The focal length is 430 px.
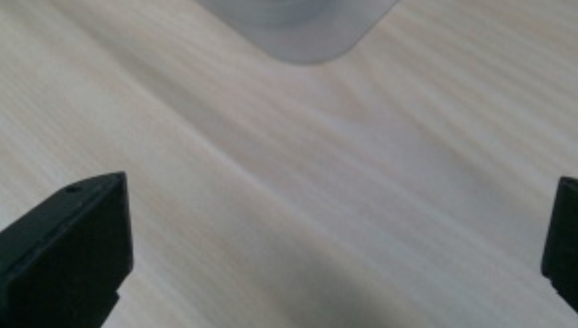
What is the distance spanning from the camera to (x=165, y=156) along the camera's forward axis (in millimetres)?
171

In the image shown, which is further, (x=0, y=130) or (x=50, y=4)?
(x=50, y=4)

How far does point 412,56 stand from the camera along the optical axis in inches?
7.45

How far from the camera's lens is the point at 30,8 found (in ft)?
0.646

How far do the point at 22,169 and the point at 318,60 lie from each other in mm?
128

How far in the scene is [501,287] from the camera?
15.4 cm

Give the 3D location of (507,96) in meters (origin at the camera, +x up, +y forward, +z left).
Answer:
(0.029, 0.182, -0.093)

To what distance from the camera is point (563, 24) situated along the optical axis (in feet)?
0.645

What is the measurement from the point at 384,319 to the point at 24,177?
14.5 centimetres

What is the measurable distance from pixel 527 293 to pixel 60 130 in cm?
18.9

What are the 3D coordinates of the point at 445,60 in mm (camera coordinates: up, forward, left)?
(46, 189, -69)

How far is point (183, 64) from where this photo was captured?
0.612ft

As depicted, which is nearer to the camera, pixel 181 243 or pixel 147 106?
pixel 181 243

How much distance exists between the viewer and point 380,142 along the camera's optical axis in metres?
0.174

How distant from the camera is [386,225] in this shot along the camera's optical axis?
162mm

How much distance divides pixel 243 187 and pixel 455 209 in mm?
82

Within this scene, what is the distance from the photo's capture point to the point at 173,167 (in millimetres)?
169

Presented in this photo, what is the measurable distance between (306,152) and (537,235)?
0.092 meters

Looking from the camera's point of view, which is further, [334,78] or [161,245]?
[334,78]

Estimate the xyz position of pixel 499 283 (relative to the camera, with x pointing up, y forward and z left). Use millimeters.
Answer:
(-43, 155, -76)

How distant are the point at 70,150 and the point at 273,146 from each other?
81 mm
